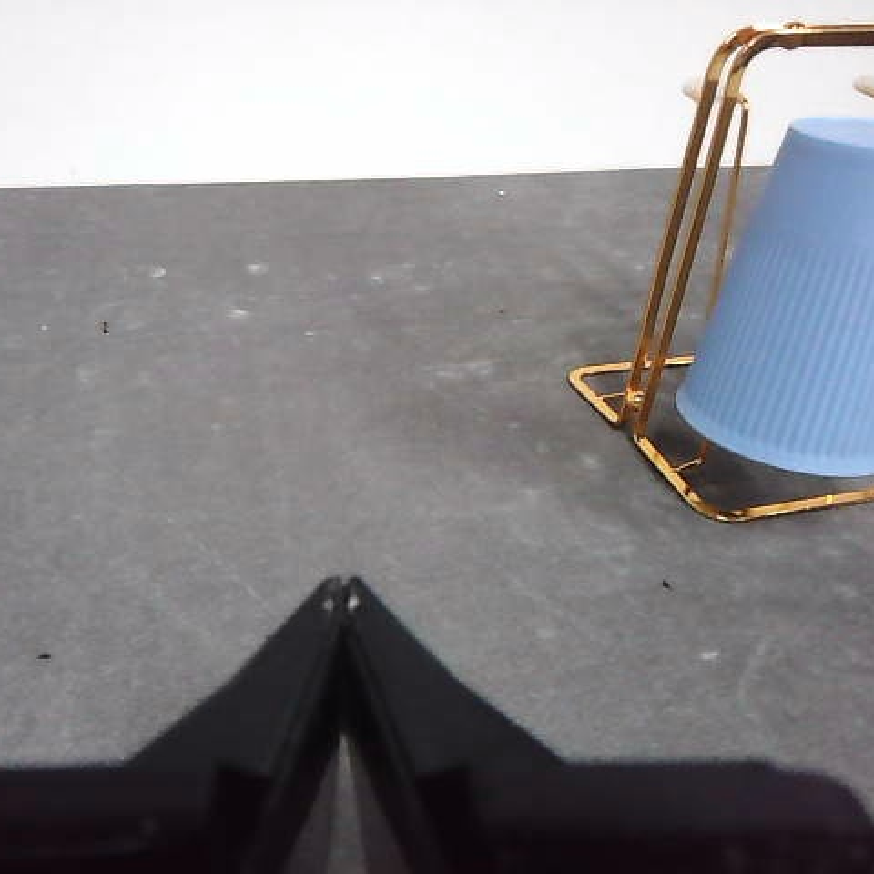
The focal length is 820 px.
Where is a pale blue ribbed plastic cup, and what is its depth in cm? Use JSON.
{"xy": [798, 377], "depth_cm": 29.1}
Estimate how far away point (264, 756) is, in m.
0.079
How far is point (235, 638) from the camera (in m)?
0.286
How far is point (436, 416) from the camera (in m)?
0.411
